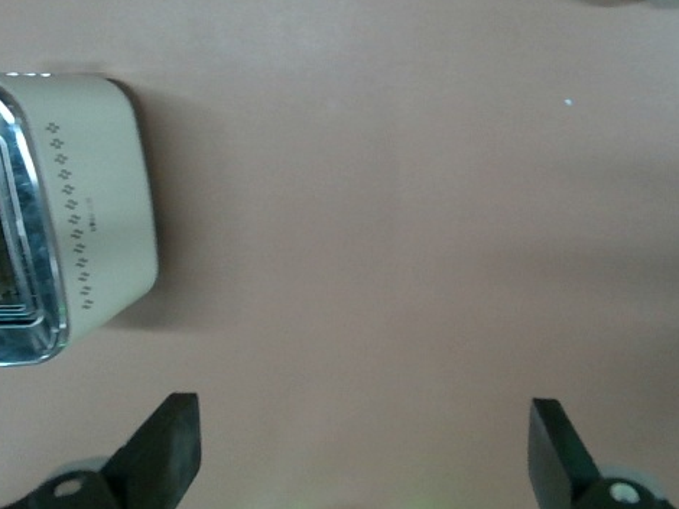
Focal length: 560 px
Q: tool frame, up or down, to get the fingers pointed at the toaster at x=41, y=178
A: up
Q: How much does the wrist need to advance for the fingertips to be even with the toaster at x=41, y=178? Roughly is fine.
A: 0.30 m
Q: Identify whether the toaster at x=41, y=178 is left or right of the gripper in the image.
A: left
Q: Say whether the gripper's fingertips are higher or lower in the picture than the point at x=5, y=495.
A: higher
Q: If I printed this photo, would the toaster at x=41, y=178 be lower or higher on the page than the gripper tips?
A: higher
